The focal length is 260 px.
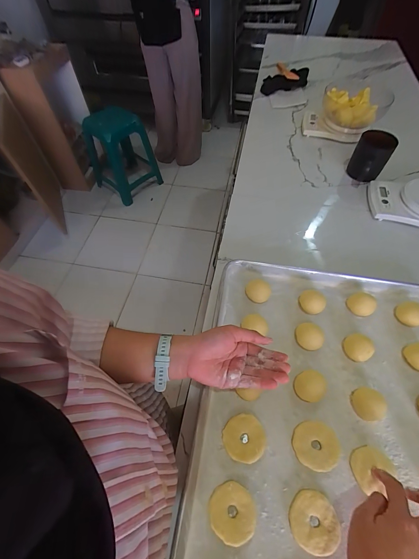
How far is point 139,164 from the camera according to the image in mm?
2167

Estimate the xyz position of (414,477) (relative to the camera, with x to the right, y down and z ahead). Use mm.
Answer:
(272, 262, 346)

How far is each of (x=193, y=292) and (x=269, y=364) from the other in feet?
3.86

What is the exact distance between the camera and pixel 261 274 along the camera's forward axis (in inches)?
20.16

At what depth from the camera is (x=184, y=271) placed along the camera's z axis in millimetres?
1561

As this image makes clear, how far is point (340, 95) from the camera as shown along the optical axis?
0.73 meters

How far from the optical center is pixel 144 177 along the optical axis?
186.8 centimetres

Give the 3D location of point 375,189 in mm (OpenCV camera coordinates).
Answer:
(405, -219, 636)

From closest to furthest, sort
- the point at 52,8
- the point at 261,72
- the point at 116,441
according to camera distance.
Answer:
the point at 116,441 → the point at 261,72 → the point at 52,8

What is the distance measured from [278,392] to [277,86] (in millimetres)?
1007

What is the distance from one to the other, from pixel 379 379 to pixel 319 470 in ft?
0.56

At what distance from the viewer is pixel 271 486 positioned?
1.129ft

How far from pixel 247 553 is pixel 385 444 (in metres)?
0.23

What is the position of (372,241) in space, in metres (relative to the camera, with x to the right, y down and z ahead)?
(0.371, -0.087, 0.593)

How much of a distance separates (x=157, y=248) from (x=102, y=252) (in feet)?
1.31

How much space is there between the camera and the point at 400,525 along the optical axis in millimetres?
266

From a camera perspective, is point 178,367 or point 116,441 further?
point 178,367

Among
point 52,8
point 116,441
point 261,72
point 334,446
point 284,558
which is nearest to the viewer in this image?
point 116,441

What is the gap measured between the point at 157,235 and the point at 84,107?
35.84 inches

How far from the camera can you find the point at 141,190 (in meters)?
1.91

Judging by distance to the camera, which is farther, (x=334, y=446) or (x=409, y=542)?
(x=334, y=446)

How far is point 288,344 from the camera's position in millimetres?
449

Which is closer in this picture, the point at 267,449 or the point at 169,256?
the point at 267,449
